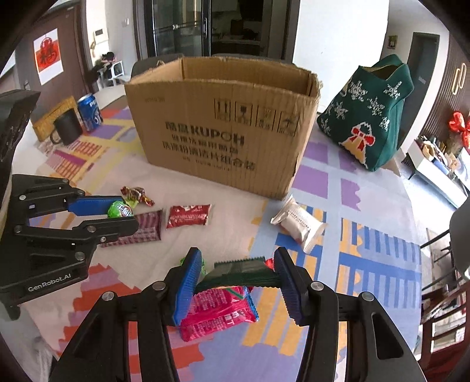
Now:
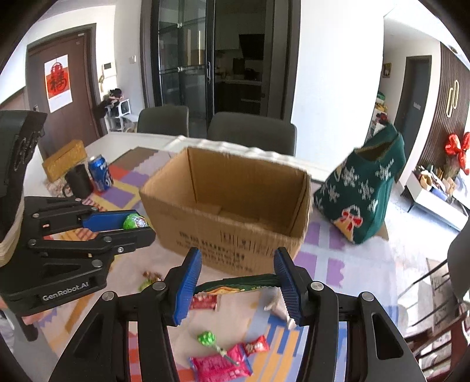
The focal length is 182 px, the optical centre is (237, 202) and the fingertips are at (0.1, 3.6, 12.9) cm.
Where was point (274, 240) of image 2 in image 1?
[283, 96]
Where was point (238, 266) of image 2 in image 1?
[236, 162]
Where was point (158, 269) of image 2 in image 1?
[141, 185]
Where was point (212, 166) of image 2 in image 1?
[208, 70]
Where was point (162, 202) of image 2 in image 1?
[148, 85]
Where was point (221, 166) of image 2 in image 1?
[218, 68]
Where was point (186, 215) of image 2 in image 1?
[174, 89]
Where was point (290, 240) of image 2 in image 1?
[303, 97]
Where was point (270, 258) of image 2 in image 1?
[277, 136]
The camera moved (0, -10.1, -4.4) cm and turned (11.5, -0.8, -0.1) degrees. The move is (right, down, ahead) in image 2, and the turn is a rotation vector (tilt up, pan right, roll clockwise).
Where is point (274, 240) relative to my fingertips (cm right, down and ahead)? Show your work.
Same point in image 1: (283, 96)
Lens distortion: too large to triangulate
Estimated depth ≈ 18.8 cm
Right of the camera ≈ 4.0 cm
Down from the camera ≈ 4.1 cm
From the fingertips = (right, down, depth) − fingertips = (4.0, 4.1, 18.8) − (0.1, 3.6, 12.9) = (3.9, 0.5, 5.9) cm
Between the fingers? no
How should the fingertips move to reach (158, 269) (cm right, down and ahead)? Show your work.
Same point in image 1: (141, 185)
Lens distortion: too large to triangulate
Estimated depth ≈ 30.2 cm
Right of the camera ≈ -14.9 cm
Down from the camera ≈ 12.7 cm
From the fingertips = (right, down, depth) − fingertips = (-14.9, 12.7, 30.2) − (0.1, 3.6, 12.9) = (-15.0, 9.1, 17.3) cm
Between the fingers? no
